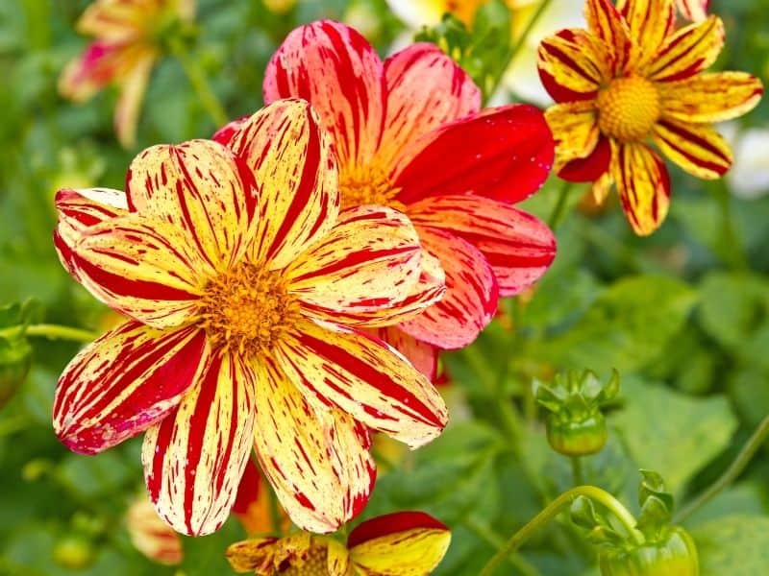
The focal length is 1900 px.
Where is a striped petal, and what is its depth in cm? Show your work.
Pixel: (203, 448)
Endpoints: (174, 529), (234, 356)
Size in the image = √((234 − 174)² + (529 − 356)²) = 183 px
Real size ≈ 3.6 cm
Distance = focal length × real size ÷ size in the image = 1900 × 3.6 ÷ 183 = 37.4 cm
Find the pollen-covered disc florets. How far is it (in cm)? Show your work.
Pixel: (248, 308)
Endpoints: (203, 318), (295, 300)
Size in the image = √((295 − 203)² + (318 − 300)²) = 94 px
Real size ≈ 1.9 cm
Distance = focal length × real size ÷ size in the image = 1900 × 1.9 ÷ 94 = 38.4 cm
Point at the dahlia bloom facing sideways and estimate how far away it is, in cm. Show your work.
Pixel: (246, 323)
Endpoints: (200, 142), (300, 526)
Size in the image = √((300 − 200)² + (526 − 142)²) = 397 px
Real size ≈ 7.9 cm
Distance = focal length × real size ÷ size in the image = 1900 × 7.9 ÷ 397 = 37.8 cm
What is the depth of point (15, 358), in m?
0.417
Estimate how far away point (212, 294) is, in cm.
38.8
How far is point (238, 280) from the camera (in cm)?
38.9
